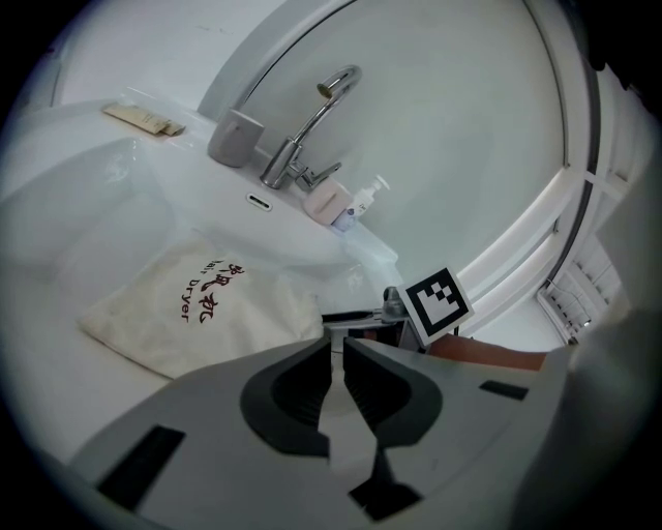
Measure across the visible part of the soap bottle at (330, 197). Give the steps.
Actual span: about 9.2 cm
Edge pixels: (311, 217), (342, 186)
Span in pixels = sqrt((342 - 311)^2 + (217 - 186)^2) = 44 px
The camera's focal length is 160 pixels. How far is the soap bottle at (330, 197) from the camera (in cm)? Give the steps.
Depth = focal length * actual span / span in pixels = 160 * 9.2 / 44 = 33.5 cm
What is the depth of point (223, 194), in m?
0.25
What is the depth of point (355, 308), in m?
0.36
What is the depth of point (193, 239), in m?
0.24
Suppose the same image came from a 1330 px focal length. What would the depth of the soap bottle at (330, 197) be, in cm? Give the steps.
Depth = focal length * actual span / span in pixels = 1330 * 9.2 / 44 = 278.1 cm
